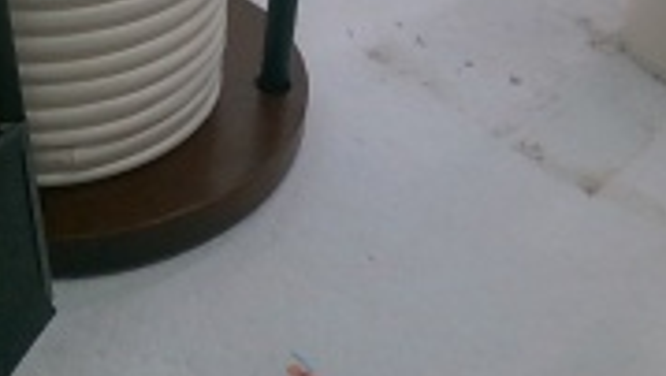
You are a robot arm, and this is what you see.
(1) Which of these is closer to the viewer: the spot at pixel 299,348 or the spot at pixel 407,247? Reply in plain English.
Solution: That would be the spot at pixel 299,348.
(2) Please report the distance between the lens and the spot at pixel 169,57. (Unit: millimeters) Reply in plain English.
Solution: 153 mm.
(3) Compute the norm of the vector from the spot at pixel 236,336 to the spot at pixel 299,348. (Unit: millimeters) Reply in plain English.
Solution: Looks like 12 mm.
(4) what depth is the spot at pixel 373,42 at
(Unit: millimeters) Reply in plain English.
Solution: The spot at pixel 373,42 sits about 230 mm away.
(5) Along the viewing direction, how far away is the spot at pixel 236,336, in millimeters? Reply in plain English.
Solution: I'd say 149 mm.
(6) Give me the depth of the spot at pixel 511,5. (Unit: millimeters) Reply in plain English.
Solution: Around 259 mm.
